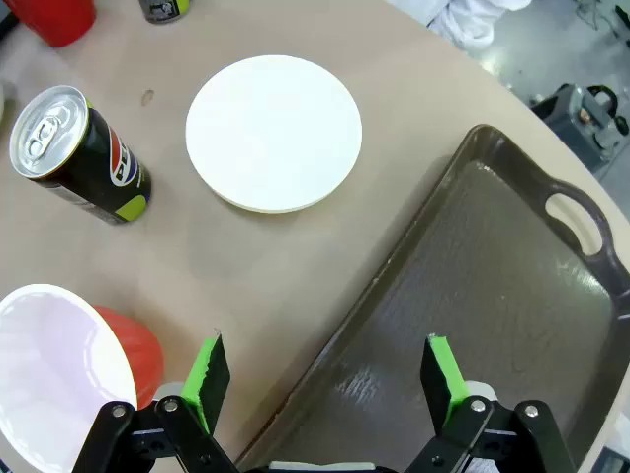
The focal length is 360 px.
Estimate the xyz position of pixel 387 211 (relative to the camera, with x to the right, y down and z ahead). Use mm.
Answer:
(55, -19, 271)

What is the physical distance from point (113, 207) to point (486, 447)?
0.771 feet

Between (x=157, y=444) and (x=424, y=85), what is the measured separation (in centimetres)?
32.8

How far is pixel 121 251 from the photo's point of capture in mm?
242

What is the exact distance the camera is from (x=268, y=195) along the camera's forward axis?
0.211m

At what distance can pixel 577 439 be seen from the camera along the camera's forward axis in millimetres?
241

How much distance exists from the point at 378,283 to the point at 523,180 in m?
0.171

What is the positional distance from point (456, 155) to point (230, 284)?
194 mm

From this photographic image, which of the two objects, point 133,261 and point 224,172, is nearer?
point 224,172

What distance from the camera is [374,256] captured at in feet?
0.864

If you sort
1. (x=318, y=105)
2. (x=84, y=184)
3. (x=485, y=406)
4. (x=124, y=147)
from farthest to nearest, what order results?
1. (x=318, y=105)
2. (x=124, y=147)
3. (x=84, y=184)
4. (x=485, y=406)

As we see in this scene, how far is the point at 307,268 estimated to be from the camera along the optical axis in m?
0.256

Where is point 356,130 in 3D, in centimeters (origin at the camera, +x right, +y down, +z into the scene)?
(2.7, -7.0, 22.7)

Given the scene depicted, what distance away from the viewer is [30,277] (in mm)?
227

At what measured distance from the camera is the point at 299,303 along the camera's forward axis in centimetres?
25.1

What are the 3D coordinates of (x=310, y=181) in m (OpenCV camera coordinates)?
(-0.003, -0.033, 0.216)

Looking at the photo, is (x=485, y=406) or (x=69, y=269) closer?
(x=485, y=406)

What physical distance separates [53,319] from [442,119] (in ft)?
1.054

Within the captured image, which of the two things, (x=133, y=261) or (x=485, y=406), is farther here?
(x=133, y=261)

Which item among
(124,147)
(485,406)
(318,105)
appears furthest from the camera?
(318,105)

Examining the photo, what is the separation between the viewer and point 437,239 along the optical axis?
26.8cm

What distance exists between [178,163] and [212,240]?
0.067 metres

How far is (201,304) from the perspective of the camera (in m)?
0.242
